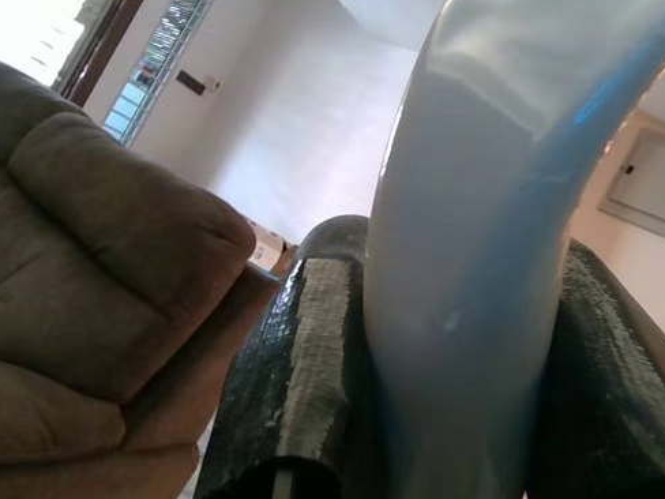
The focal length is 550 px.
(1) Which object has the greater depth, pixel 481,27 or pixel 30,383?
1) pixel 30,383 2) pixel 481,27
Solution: 1
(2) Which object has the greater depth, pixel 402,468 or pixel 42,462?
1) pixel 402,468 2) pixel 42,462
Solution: 2
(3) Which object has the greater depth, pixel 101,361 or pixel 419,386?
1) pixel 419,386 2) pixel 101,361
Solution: 2
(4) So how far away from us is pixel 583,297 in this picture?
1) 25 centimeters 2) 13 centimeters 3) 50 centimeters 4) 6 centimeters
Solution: 4
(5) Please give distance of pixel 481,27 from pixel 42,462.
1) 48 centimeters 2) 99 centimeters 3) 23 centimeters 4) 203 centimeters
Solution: 2
